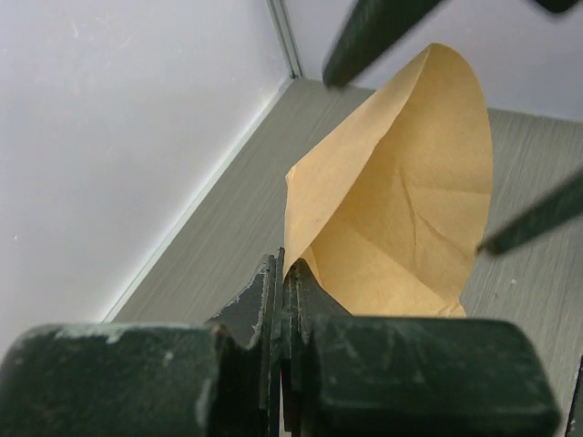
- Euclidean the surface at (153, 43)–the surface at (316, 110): 0.38 m
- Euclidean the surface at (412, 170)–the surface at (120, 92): 0.60 m
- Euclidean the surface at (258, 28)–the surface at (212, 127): 0.26 m
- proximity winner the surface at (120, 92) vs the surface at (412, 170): the surface at (412, 170)
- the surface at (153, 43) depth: 0.62 m
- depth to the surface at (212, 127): 0.80 m
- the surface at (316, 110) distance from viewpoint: 0.85 m
